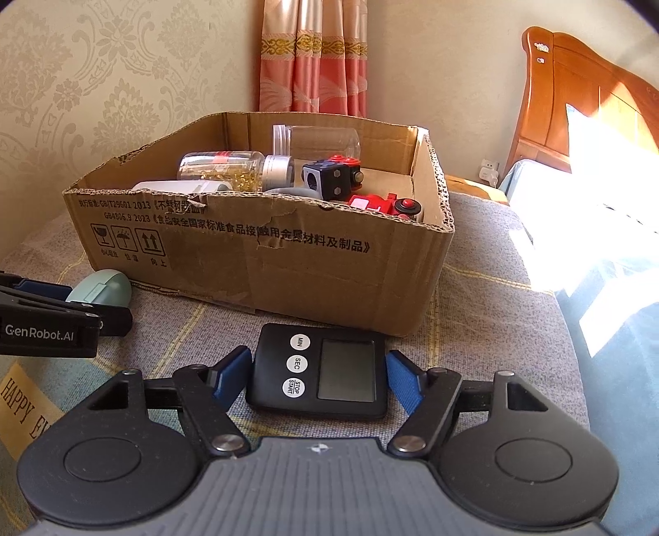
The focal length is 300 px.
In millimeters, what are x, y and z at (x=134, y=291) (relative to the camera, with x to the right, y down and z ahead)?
(-135, 6, 196)

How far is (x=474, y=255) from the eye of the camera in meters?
0.25

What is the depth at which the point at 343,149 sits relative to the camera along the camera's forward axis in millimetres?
295

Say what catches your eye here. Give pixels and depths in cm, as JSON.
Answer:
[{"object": "black timer", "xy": [321, 371], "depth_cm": 13.2}]

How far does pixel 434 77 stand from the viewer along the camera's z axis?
1017 mm

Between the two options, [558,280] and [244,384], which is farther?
[558,280]

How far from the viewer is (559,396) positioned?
142mm

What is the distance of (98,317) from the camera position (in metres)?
0.12

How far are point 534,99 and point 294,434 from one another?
4.341 ft

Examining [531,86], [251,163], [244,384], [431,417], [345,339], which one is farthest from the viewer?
[531,86]

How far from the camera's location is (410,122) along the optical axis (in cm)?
117.5

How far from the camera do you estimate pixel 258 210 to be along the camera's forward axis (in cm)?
13.4

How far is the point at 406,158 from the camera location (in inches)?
12.94

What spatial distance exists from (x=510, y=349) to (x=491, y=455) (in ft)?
0.51

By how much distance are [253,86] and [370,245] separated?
2.703ft

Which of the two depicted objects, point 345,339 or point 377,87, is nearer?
point 345,339

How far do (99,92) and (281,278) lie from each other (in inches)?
16.55

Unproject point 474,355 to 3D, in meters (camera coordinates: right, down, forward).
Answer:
(0.095, 0.045, 0.167)
